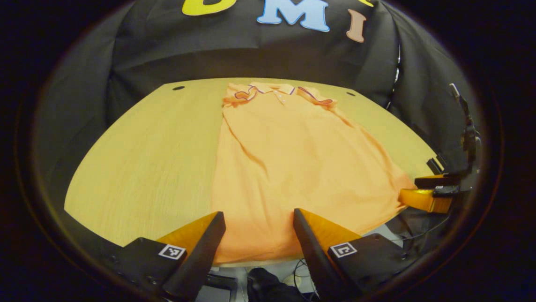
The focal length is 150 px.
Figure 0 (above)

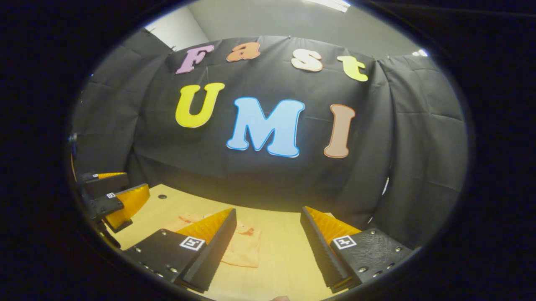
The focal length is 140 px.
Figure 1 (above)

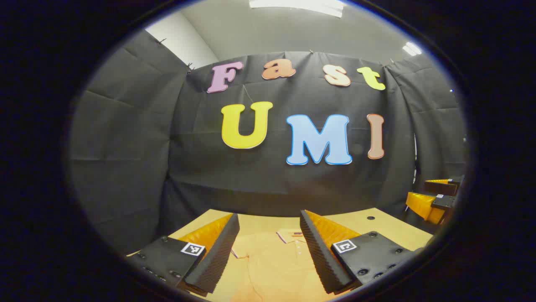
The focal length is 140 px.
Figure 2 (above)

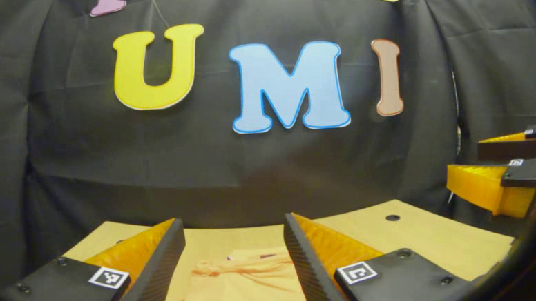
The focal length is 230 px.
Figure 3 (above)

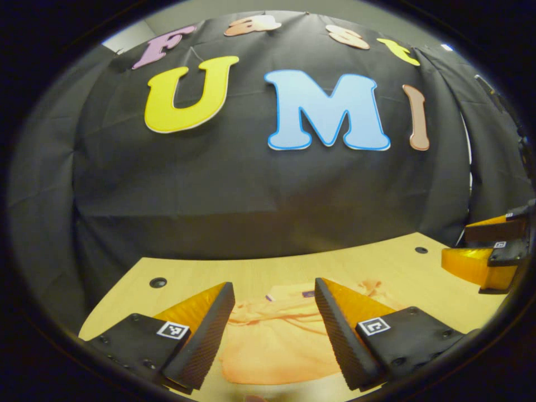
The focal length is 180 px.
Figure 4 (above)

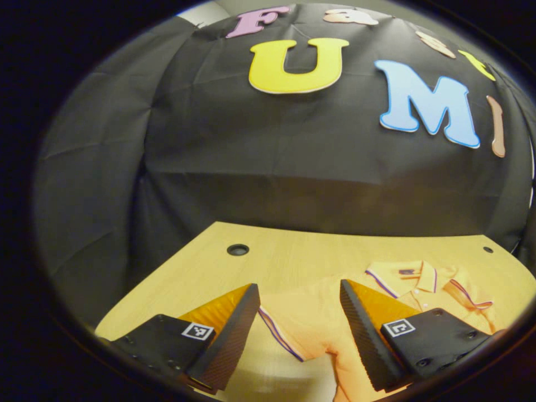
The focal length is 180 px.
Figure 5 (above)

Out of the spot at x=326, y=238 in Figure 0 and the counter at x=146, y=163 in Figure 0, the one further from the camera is the counter at x=146, y=163 in Figure 0.
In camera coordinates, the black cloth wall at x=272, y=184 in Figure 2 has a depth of 79.5cm.
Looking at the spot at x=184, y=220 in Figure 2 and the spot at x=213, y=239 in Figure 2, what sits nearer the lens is the spot at x=213, y=239 in Figure 2.
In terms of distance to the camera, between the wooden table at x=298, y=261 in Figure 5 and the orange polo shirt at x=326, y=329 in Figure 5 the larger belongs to the wooden table.
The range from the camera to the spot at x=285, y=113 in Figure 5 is 47.9cm.
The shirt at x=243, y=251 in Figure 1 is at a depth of 33.2cm.
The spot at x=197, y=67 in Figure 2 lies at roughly 122.9cm from the camera.
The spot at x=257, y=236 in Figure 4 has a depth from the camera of 52.5cm.
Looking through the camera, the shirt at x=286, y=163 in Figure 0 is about 23.0cm away.
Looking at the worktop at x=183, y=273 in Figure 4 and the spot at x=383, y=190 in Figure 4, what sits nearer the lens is the worktop at x=183, y=273 in Figure 4.
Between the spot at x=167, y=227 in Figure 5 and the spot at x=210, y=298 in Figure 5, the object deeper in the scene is the spot at x=167, y=227 in Figure 5.
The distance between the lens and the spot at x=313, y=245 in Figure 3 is 10.4cm.
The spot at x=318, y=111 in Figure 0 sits 40.6cm from the camera.
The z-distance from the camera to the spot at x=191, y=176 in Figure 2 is 86.6cm.
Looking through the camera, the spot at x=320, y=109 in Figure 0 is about 41.6cm away.
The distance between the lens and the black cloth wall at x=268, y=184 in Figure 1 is 64.6cm.
